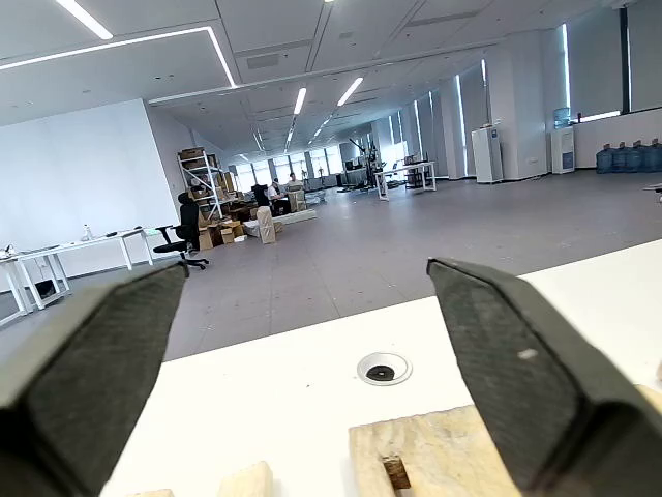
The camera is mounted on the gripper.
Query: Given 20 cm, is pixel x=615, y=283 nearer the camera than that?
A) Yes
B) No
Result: B) No
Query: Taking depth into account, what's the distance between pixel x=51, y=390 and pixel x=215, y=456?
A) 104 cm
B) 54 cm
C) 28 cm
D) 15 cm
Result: C) 28 cm
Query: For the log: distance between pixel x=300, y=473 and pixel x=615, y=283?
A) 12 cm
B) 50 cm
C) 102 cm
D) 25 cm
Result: B) 50 cm
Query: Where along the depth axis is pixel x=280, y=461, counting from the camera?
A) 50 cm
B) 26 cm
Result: B) 26 cm
